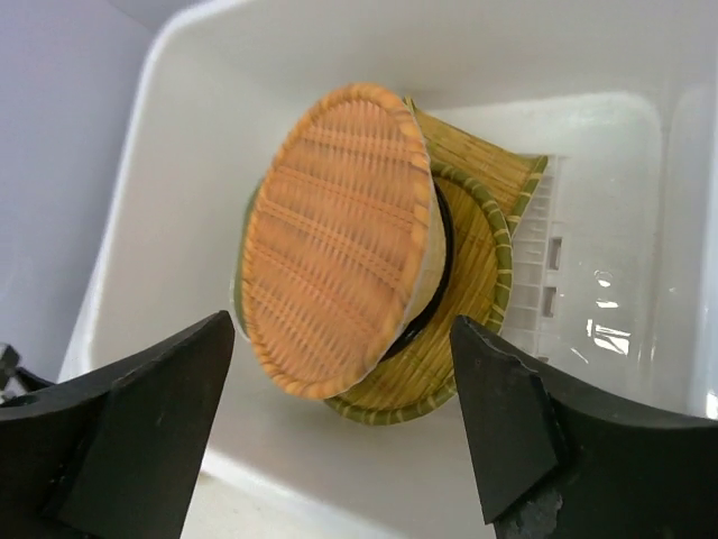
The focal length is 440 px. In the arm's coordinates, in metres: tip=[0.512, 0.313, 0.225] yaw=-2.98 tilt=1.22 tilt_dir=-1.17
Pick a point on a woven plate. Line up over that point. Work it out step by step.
Woven plate: at (342, 253)
Spot straight below the gripper: (492, 360)
Error right in the picture ≈ -0.049 m
Error up in the picture ≈ 0.054 m
Picture right, in the arm's axes = (cos(yaw), sin(yaw)) = (cos(-2.98), sin(-2.98)) = (-0.987, -0.161)
Picture up, in the arm's axes = (-sin(yaw), cos(yaw)) = (0.161, -0.987)
Move = error right · picture right + error up · picture up = -0.049 · (-0.987, -0.161) + 0.054 · (0.161, -0.987) = (0.057, -0.045) m
Goal = tip + move = (0.512, 0.313) + (0.057, -0.045) = (0.569, 0.268) m
Length of the move = √(0.057² + (-0.045)²) = 0.073 m
Lined up before the move (within 0.02 m)? 0.073 ≥ 0.02, so no
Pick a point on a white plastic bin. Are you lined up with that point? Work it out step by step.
White plastic bin: at (601, 87)
Spot straight below the gripper: (492, 360)
Error right in the picture ≈ 0.086 m
Error up in the picture ≈ 0.165 m
Picture right, in the arm's axes = (cos(yaw), sin(yaw)) = (cos(-2.98), sin(-2.98)) = (-0.987, -0.161)
Picture up, in the arm's axes = (-sin(yaw), cos(yaw)) = (0.161, -0.987)
Move = error right · picture right + error up · picture up = 0.086 · (-0.987, -0.161) + 0.165 · (0.161, -0.987) = (-0.058, -0.177) m
Goal = tip + move = (0.512, 0.313) + (-0.058, -0.177) = (0.454, 0.136) m
Length of the move = √((-0.058)² + (-0.177)²) = 0.186 m
Lined up (within 0.02 m)? 0.186 ≥ 0.02, so no
